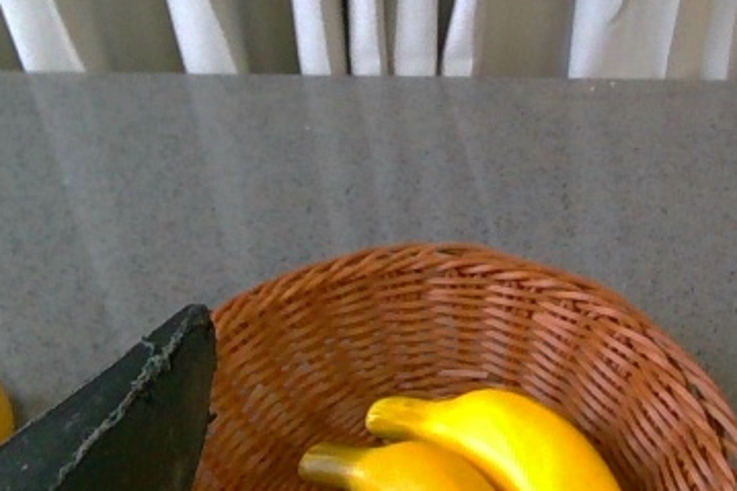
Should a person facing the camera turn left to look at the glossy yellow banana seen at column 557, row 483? Yes.
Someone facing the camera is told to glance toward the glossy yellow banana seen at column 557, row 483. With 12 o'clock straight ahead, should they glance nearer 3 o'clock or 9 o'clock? 9 o'clock.
